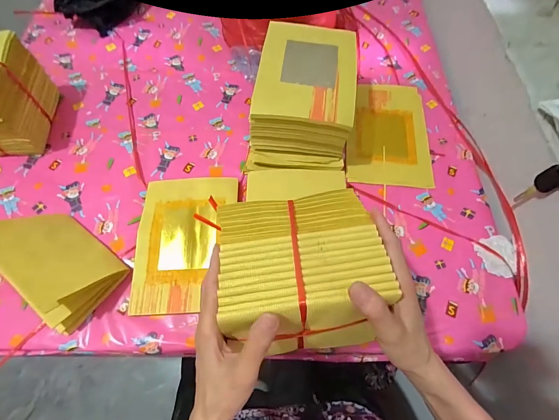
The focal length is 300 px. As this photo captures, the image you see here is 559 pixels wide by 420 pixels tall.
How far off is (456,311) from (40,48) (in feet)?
3.244

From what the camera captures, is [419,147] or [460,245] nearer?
[460,245]

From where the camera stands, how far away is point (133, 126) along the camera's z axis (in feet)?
1.952

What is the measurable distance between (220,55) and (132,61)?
198 mm

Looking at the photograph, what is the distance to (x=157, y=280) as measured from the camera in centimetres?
45.3

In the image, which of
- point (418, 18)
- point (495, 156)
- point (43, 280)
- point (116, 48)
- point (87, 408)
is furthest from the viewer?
point (87, 408)

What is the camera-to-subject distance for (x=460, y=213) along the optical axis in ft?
1.727

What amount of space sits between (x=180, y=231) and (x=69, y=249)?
0.153 m

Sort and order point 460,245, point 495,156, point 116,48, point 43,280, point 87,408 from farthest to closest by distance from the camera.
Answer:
point 87,408 > point 116,48 > point 495,156 > point 460,245 > point 43,280

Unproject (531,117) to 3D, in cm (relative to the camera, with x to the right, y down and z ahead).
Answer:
(39.9, -14.7, 47.0)

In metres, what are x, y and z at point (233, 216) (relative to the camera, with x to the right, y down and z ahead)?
(-0.051, 0.007, 0.325)

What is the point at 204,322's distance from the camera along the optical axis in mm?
273

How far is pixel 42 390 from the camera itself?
1.029 m

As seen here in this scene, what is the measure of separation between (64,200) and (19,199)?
80 millimetres

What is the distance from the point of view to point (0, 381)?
103.0cm

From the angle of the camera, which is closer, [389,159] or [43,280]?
[43,280]

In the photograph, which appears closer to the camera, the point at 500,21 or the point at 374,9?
the point at 500,21

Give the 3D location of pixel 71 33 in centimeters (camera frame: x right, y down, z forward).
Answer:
(-49.0, -41.6, 70.0)

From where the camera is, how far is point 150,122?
1.979ft

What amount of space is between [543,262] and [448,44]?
51.6 cm

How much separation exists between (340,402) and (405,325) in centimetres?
33.7

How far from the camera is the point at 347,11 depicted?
76.7cm

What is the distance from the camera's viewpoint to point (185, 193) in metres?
0.524
